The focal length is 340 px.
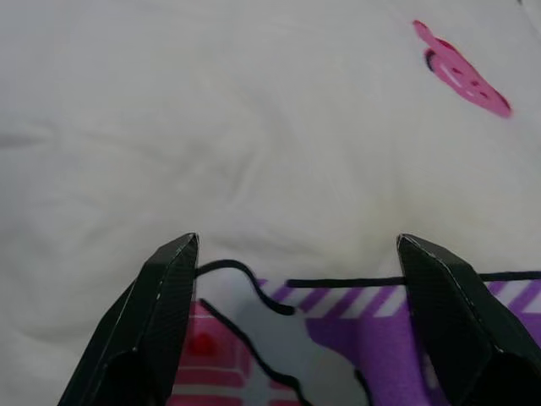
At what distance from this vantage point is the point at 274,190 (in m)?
0.134

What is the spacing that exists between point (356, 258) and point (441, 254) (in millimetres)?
32

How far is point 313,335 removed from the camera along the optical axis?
0.104 m

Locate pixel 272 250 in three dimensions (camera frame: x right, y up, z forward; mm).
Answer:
(1, -18, 118)

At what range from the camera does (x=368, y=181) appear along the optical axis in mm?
135

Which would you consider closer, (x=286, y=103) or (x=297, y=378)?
(x=297, y=378)

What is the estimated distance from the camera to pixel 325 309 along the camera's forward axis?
0.350 ft

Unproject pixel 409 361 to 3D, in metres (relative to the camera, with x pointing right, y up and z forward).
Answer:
(0.040, -0.046, 0.097)

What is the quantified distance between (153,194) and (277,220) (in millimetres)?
49

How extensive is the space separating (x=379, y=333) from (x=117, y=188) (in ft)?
0.345

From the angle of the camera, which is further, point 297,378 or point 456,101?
point 456,101

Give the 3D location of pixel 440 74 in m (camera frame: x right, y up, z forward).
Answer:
(0.095, 0.069, 0.189)

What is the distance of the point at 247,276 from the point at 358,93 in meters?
0.103

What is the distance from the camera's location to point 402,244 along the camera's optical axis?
104 mm

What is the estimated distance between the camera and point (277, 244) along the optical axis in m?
0.118

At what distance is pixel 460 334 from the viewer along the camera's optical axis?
0.074 metres

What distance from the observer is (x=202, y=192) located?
13.4 centimetres

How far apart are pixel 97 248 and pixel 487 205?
144 mm

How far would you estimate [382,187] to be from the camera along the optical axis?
0.439ft

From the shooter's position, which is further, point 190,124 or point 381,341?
point 190,124
